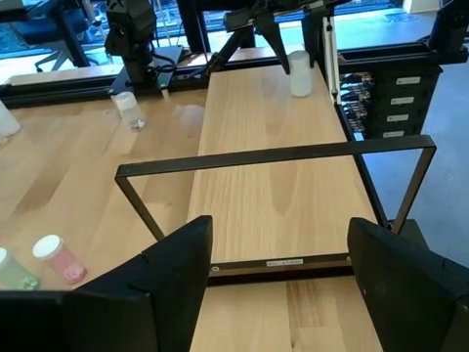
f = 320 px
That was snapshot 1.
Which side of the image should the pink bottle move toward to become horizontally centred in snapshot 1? Right
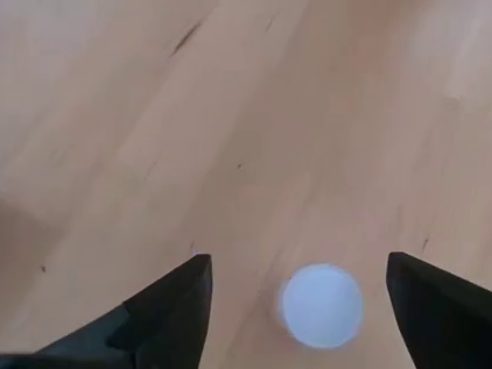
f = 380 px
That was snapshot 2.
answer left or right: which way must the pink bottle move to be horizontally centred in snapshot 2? Left
